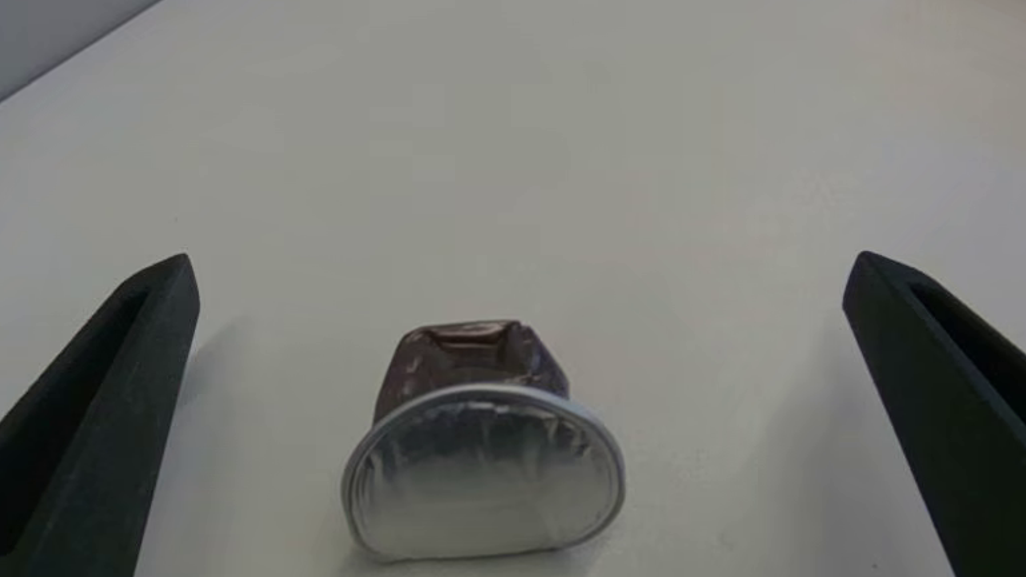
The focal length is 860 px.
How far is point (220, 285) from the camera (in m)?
0.157
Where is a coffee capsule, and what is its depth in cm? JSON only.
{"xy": [482, 456], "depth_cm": 10.7}
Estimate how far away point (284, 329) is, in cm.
15.1
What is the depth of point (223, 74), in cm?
19.0
